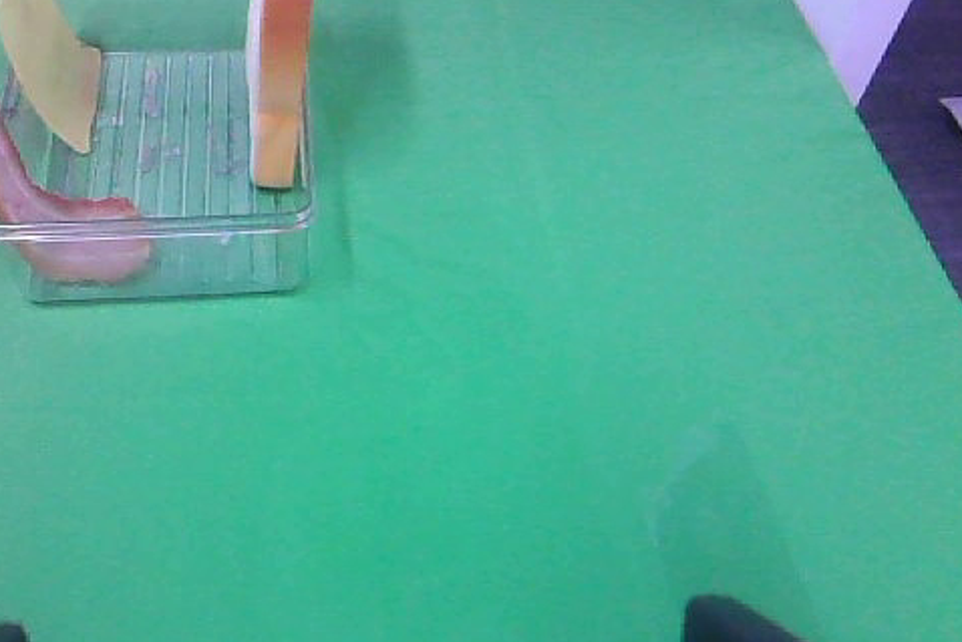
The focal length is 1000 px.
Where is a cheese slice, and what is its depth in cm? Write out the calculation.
Position in the image: (276, 17)
Endpoints: (249, 76), (305, 81)
Size in the image = sqrt((305 - 249)**2 + (81 - 76)**2) = 56 px
True size ~ 2.4 cm
Distance from the camera = focal length * true size / size in the image = 1000 * 2.4 / 56 = 42.9 cm
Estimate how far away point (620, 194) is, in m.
0.476
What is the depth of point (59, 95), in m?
0.479
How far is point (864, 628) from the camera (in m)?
0.353
